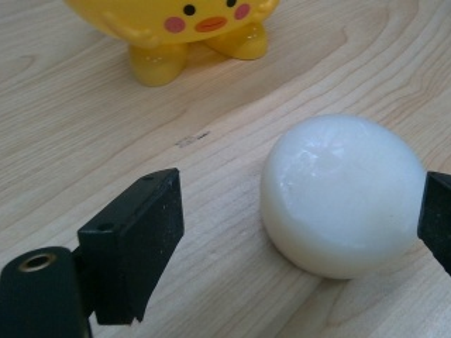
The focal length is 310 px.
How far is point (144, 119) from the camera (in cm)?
16.8
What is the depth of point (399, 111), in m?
0.184
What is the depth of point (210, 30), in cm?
15.8
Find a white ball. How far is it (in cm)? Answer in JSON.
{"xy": [341, 185], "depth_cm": 11.2}
